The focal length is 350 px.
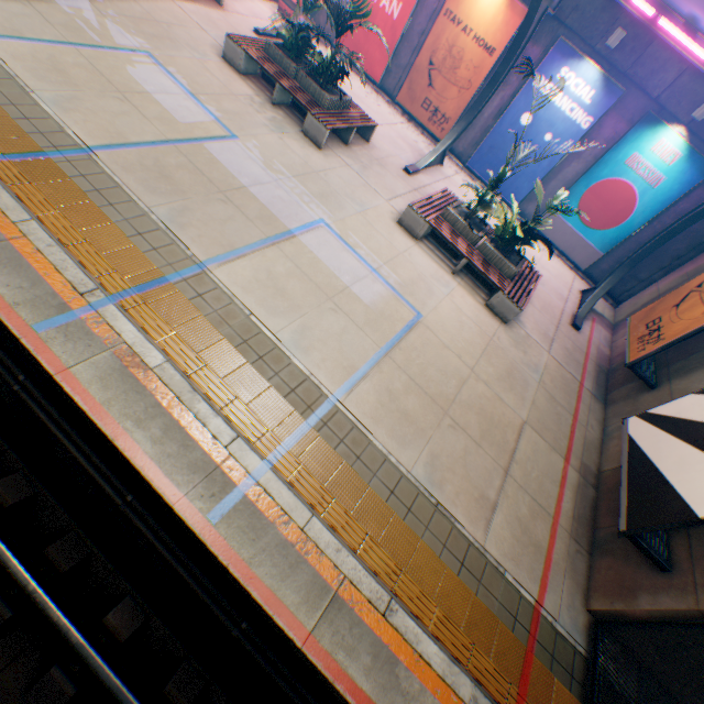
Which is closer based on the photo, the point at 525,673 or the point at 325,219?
the point at 525,673

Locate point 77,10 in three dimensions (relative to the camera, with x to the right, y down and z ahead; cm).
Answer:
(-622, -774, 798)

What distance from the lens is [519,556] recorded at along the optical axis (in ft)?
18.0

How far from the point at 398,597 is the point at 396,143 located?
526 inches

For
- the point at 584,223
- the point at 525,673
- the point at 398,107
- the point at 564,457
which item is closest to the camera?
the point at 525,673

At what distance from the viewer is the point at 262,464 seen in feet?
14.7

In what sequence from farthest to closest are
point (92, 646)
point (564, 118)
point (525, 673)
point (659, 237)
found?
1. point (564, 118)
2. point (659, 237)
3. point (525, 673)
4. point (92, 646)

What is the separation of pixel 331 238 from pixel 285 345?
3.26 metres

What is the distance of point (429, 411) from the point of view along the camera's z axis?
6254 millimetres

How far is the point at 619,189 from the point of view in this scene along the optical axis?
11844 millimetres

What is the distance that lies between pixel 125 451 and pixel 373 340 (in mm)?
4169

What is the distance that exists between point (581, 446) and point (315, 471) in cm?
638

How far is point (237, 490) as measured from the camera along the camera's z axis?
4.20 m

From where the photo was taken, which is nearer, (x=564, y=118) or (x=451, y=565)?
(x=451, y=565)

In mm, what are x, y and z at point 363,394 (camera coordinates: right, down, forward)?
(190, 696, 5789)

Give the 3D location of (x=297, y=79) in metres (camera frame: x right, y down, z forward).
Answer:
(-1.51, -7.55, 9.76)

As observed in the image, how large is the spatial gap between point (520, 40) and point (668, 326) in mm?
9053

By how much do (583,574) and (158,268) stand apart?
27.6 ft

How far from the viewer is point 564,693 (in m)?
4.66

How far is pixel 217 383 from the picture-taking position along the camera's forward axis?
4770 mm

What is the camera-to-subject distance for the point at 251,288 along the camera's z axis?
19.4 feet

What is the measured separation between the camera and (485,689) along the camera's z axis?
424 cm

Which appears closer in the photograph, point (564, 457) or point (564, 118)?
point (564, 457)
